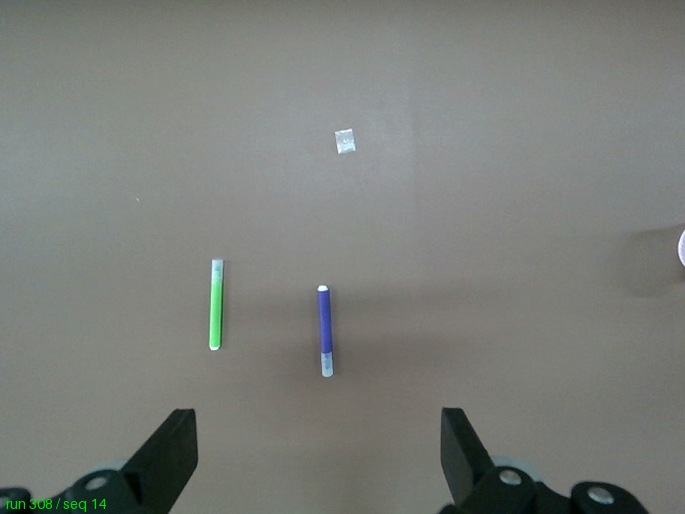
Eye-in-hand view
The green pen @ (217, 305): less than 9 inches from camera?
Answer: no
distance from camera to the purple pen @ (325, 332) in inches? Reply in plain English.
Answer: The picture puts the purple pen @ (325, 332) at a depth of 23.2 inches.
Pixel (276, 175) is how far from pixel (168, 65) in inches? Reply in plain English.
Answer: Going straight from pixel (168, 65) to pixel (276, 175) covers 8.1 inches.
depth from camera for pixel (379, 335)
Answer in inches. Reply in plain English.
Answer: Relative to the camera, pixel (379, 335) sits at a depth of 23.4 inches.
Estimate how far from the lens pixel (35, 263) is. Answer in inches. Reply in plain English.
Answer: Relative to the camera, pixel (35, 263) sits at a depth of 23.7 inches.
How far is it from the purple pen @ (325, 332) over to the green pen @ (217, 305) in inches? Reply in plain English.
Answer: The purple pen @ (325, 332) and the green pen @ (217, 305) sit about 6.3 inches from each other.
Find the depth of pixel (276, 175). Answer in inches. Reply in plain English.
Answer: Looking through the camera, pixel (276, 175) is about 22.4 inches away.
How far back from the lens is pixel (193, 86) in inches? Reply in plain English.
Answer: Pixel (193, 86) appears at a camera distance of 22.0 inches.
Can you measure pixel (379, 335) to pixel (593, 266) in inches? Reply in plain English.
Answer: Going straight from pixel (379, 335) to pixel (593, 266) covers 12.2 inches.
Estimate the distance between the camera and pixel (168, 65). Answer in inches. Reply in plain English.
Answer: Pixel (168, 65) has a depth from the camera of 21.9 inches.
